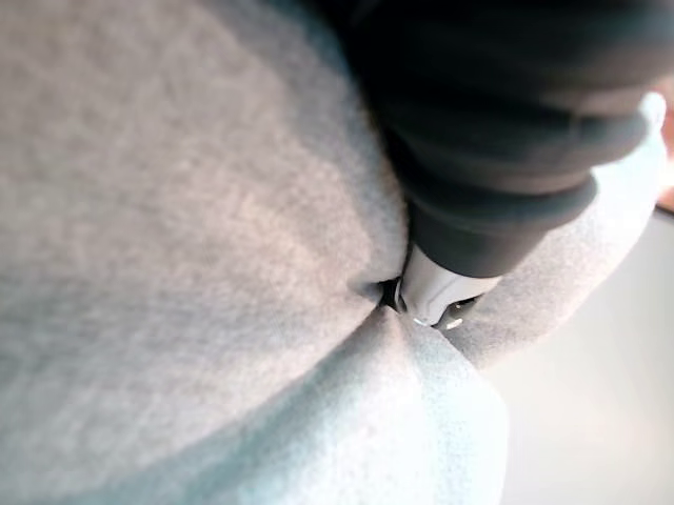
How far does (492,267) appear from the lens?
75mm

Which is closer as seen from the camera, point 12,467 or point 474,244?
point 12,467

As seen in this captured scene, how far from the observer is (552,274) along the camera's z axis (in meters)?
0.090

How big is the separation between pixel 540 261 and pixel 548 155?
0.128 ft

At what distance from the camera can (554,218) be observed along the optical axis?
0.224 ft

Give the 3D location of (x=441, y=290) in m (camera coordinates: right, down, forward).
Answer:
(0.024, 0.007, 0.078)

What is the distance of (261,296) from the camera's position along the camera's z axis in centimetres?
7.0

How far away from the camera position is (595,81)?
0.048 metres

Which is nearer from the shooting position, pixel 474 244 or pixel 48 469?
pixel 48 469

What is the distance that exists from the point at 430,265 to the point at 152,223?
5.7 centimetres

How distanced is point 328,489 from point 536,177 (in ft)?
0.284

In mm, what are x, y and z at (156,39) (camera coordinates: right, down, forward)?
(-27, -32, 45)

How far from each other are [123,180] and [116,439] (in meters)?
0.048

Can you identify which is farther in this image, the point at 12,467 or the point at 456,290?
the point at 456,290

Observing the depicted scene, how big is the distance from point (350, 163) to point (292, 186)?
14 mm

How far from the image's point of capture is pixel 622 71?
4.7cm

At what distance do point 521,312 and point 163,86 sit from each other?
11.0cm

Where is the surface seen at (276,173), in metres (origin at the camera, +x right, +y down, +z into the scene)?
(-0.014, -0.018, 0.064)

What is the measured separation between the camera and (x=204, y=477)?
2.77 inches

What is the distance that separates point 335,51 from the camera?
60 mm

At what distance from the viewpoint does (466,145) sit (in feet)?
0.197
